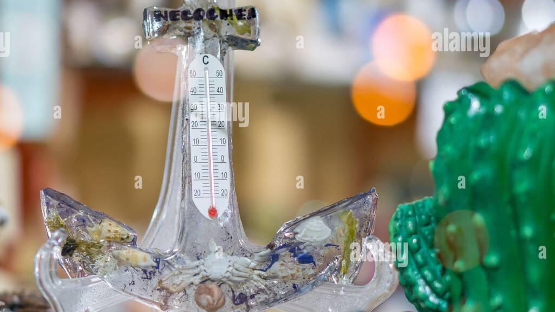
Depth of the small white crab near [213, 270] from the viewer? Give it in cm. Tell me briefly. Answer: The depth of the small white crab near [213, 270] is 54.1 cm.
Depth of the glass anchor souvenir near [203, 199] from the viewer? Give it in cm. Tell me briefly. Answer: The depth of the glass anchor souvenir near [203, 199] is 56.1 cm.
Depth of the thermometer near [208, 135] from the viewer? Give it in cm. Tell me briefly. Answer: The depth of the thermometer near [208, 135] is 56.7 cm.
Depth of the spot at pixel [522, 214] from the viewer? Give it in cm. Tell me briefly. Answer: The depth of the spot at pixel [522, 214] is 48.9 cm.
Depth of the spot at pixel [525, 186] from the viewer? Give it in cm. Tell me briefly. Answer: The depth of the spot at pixel [525, 186] is 48.7 cm.
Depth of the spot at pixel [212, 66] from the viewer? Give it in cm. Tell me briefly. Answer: The depth of the spot at pixel [212, 66] is 57.1 cm.
